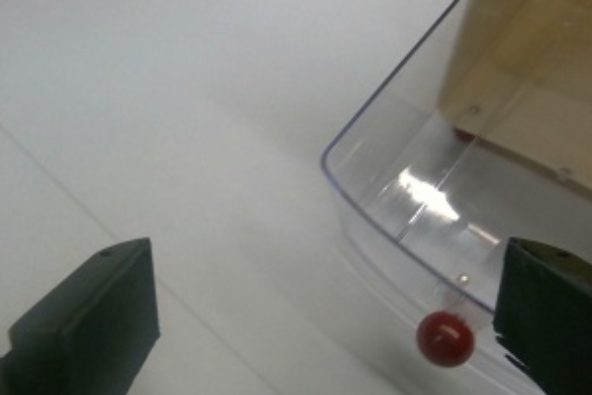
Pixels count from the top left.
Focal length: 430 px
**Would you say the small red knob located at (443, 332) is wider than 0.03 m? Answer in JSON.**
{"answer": false}

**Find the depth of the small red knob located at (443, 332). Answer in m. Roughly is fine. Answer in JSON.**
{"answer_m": 0.13}

